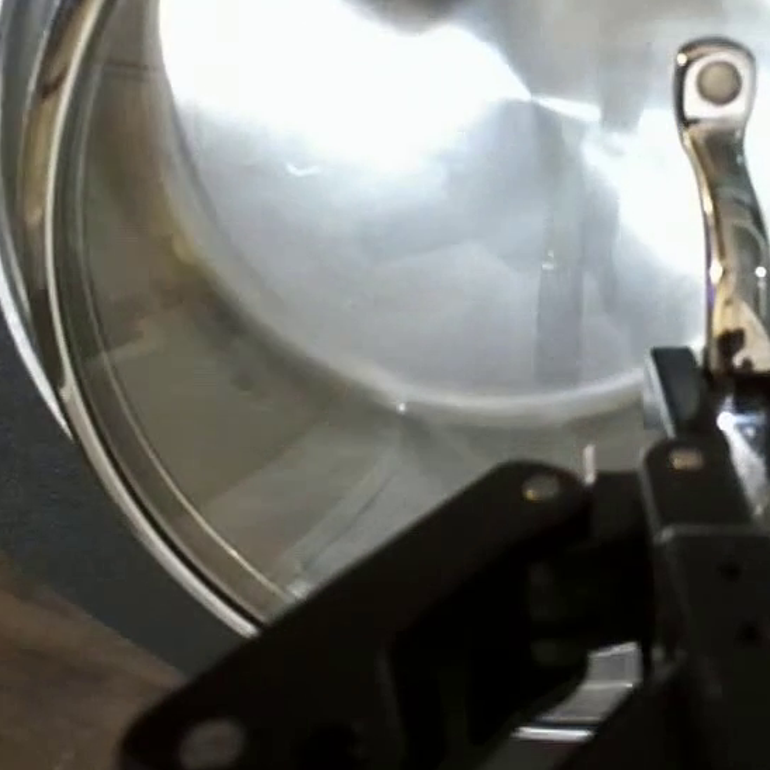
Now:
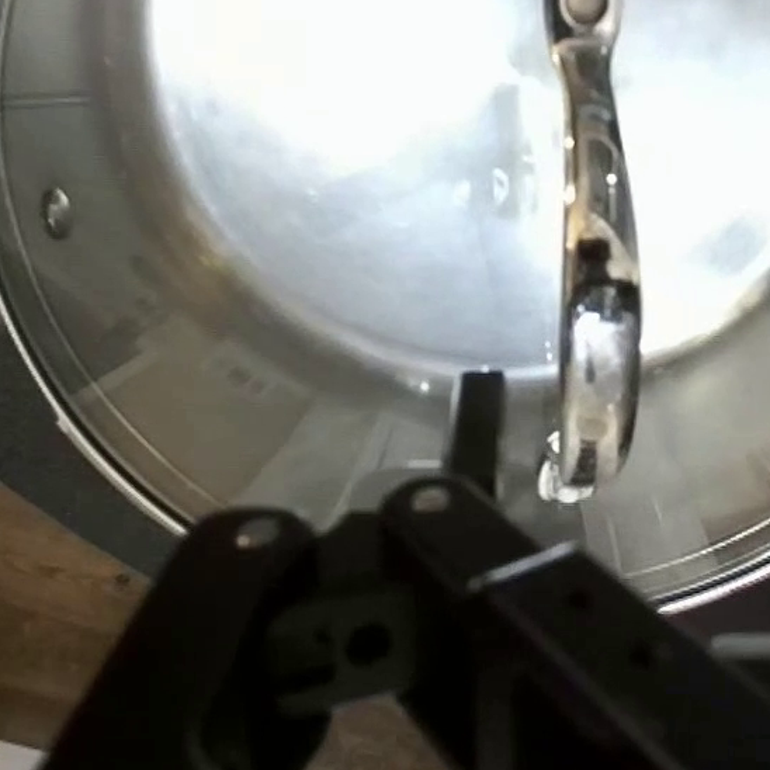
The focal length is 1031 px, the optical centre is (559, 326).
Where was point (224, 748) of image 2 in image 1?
on the gripper
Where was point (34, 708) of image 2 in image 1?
out of view
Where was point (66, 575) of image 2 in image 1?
out of view
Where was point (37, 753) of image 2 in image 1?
out of view
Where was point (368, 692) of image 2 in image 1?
on the gripper
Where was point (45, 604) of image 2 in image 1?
out of view
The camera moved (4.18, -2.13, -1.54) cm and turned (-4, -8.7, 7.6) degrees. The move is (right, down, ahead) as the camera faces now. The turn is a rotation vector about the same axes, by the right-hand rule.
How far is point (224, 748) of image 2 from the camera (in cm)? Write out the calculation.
Same point in image 1: it moves with the camera, so can't triangulate
Depth: about 8.6 cm
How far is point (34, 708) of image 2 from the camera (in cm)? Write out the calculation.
Same point in image 1: out of view, so can't triangulate
Depth: about 137.8 cm
